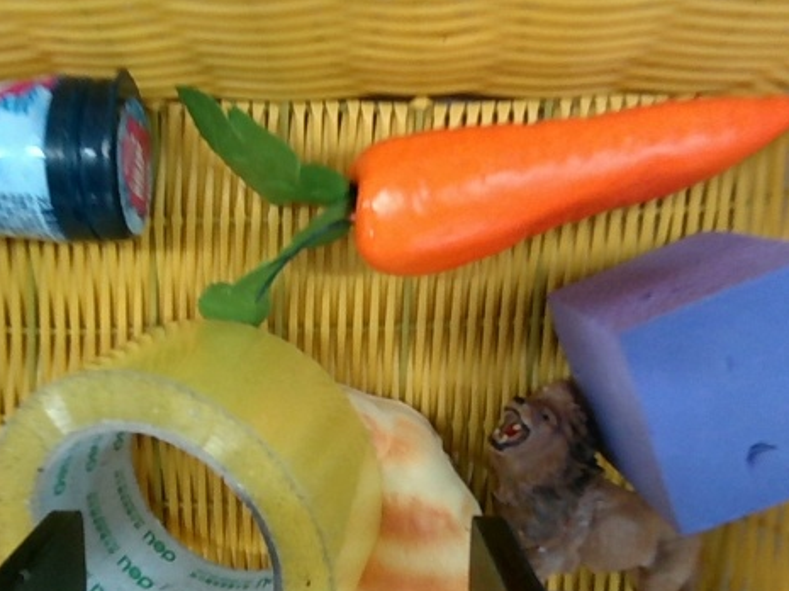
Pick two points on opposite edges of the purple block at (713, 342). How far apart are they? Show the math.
True size: about 8.2 cm
Edge pixels: (677, 243), (773, 503)
Apparent size = sqrt((773 - 677)^2 + (503 - 243)^2) = 277 px
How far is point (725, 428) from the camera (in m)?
0.174
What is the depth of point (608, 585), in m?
0.239
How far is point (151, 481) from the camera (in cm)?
24.7
